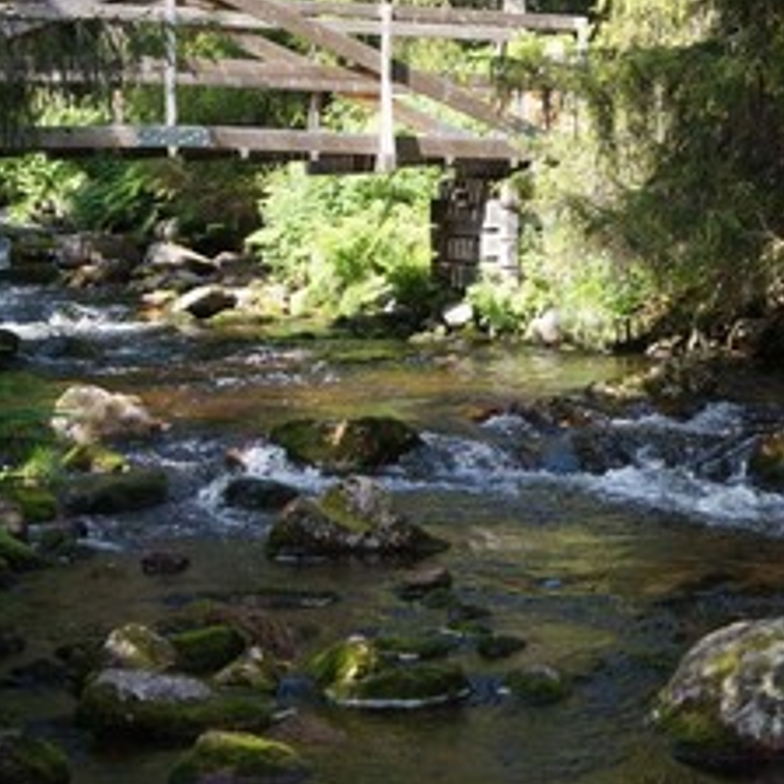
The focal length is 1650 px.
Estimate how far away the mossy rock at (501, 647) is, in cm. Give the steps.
Endpoints: (476, 647), (527, 644)
Physical size ~ 23.7 cm
Size in pixels = sqrt((527 - 476)**2 + (647 - 644)**2) = 51 px
Distance from the camera = focal length * physical size / size in pixels = 1650 * 23.7 / 51 = 766.8 cm
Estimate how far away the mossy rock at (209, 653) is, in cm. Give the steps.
Endpoints: (174, 655), (247, 644)
Physical size ~ 33.0 cm
Size in pixels = sqrt((247 - 174)**2 + (655 - 644)**2) = 74 px
Distance from the camera = focal length * physical size / size in pixels = 1650 * 33.0 / 74 = 735.8 cm
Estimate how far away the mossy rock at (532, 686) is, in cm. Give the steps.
Endpoints: (502, 686), (570, 686)
Physical size ~ 29.0 cm
Size in pixels = 570 - 502 = 68 px
Distance from the camera = focal length * physical size / size in pixels = 1650 * 29.0 / 68 = 703.7 cm
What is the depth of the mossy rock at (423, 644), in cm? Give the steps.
Endpoints: (375, 645), (460, 642)
Physical size ~ 38.8 cm
Size in pixels = sqrt((460 - 375)**2 + (645 - 642)**2) = 85 px
Distance from the camera = focal length * physical size / size in pixels = 1650 * 38.8 / 85 = 753.2 cm
